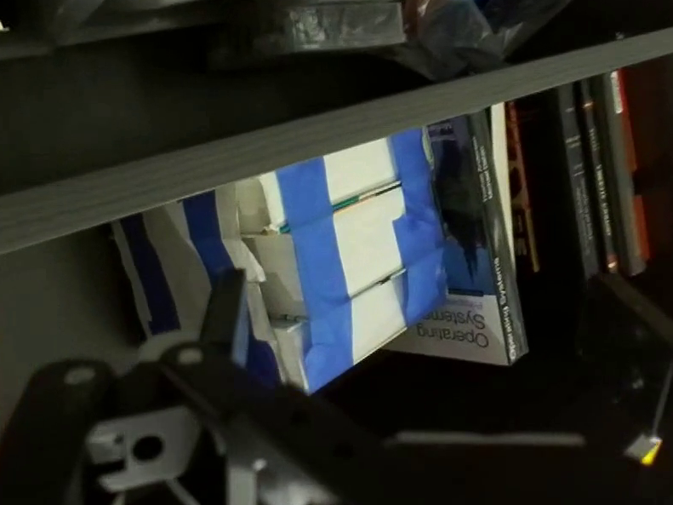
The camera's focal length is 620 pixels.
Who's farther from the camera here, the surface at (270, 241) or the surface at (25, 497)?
surface at (270, 241)

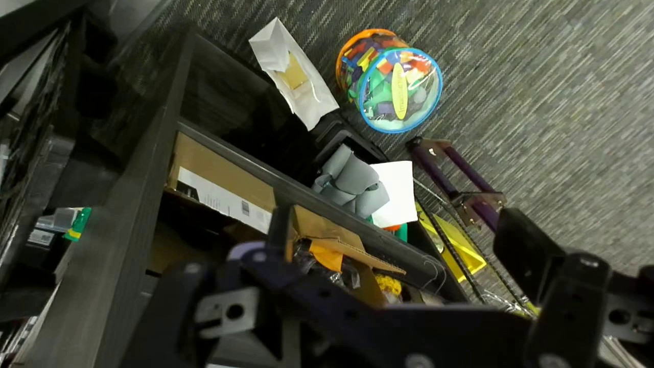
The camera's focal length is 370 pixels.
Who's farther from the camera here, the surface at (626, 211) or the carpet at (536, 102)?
surface at (626, 211)

